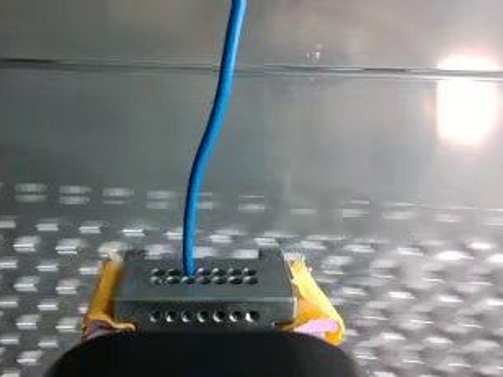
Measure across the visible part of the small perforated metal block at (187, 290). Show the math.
Physical size: about 4.0 cm
Edges: (116, 291), (291, 289)
Size in pixels = sqrt((291 - 116)^2 + (291 - 289)^2) = 175 px
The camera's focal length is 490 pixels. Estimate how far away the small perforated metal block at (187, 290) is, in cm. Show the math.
Depth = focal length * physical size / size in pixels = 490 * 4.0 / 175 = 11.2 cm
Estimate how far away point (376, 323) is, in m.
0.219
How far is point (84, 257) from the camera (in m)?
0.227
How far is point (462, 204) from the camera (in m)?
0.200
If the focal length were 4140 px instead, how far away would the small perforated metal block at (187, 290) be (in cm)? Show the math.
Depth = focal length * physical size / size in pixels = 4140 * 4.0 / 175 = 94.6 cm
